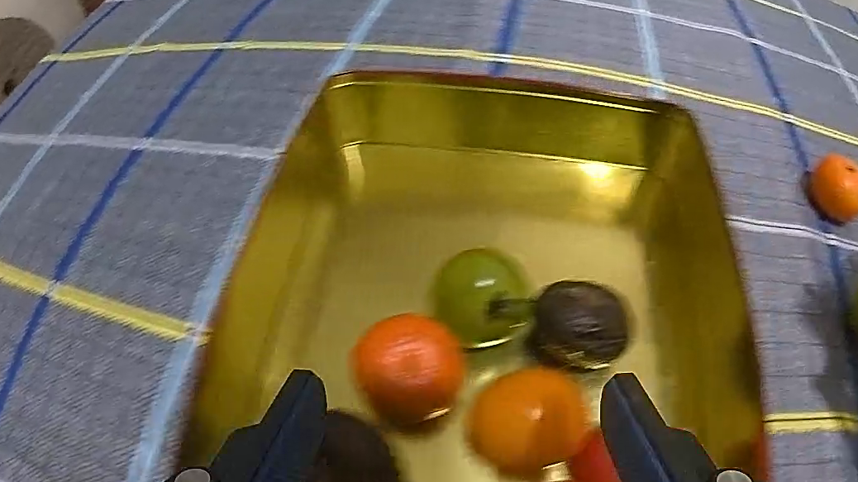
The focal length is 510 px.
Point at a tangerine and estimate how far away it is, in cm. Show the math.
Pixel: (406, 360)
Edge pixels: (385, 318), (435, 416)
Size in the image = sqrt((435 - 385)**2 + (416 - 318)**2) = 110 px
True size ~ 3.7 cm
Depth = focal length * true size / size in the image = 510 * 3.7 / 110 = 17.2 cm
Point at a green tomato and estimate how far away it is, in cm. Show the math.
Pixel: (479, 293)
Edge pixels: (447, 261), (516, 330)
Size in the image = sqrt((516 - 447)**2 + (330 - 261)**2) = 98 px
True size ~ 3.5 cm
Depth = focal length * true size / size in the image = 510 * 3.5 / 98 = 18.2 cm
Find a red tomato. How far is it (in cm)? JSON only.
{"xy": [593, 468], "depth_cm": 15.1}
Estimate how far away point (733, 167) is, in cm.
26.3
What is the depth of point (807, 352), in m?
0.19
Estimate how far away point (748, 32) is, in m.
0.37
